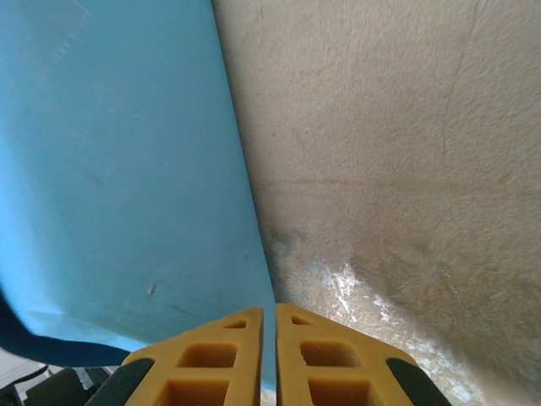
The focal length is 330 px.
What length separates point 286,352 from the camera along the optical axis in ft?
0.221

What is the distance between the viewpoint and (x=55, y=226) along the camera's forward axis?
0.069m

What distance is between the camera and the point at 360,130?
85mm

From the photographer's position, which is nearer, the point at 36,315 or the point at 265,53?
the point at 36,315

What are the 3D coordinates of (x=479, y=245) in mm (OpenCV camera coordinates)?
(47, 10, 74)

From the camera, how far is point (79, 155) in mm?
72

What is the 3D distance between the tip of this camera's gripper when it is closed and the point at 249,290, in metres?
0.021

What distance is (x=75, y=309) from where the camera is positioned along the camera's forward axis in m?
0.072

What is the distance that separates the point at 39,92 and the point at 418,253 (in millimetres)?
93

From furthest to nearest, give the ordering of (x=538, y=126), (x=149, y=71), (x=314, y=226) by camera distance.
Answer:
(x=314, y=226), (x=149, y=71), (x=538, y=126)

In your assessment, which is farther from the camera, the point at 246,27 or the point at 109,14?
the point at 246,27

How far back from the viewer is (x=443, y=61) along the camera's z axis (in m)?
0.068

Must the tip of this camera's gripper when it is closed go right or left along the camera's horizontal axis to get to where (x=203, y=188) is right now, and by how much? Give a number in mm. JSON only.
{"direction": "left", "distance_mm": 19}

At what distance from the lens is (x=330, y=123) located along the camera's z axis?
9.0cm

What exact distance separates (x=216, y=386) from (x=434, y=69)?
0.248 feet

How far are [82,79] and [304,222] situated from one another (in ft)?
0.234

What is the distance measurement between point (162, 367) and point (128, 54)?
7.0cm

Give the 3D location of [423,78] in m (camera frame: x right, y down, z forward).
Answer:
(0.033, -0.027, 0.072)

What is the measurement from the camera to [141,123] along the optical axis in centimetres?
8.2

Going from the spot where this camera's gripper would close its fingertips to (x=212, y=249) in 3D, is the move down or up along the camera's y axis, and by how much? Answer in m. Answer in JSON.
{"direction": "up", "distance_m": 0.020}

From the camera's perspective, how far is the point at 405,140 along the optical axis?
0.078m

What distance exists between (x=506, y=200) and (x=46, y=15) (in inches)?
3.97

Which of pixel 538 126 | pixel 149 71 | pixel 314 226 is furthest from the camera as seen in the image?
pixel 314 226

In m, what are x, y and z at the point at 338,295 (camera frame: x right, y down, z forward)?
(0.022, 0.030, 0.106)

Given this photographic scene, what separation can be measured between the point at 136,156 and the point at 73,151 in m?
0.014

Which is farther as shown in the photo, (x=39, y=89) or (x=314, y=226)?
(x=314, y=226)

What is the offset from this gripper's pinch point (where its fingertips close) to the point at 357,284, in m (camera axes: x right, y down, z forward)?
(0.026, -0.009, 0.006)
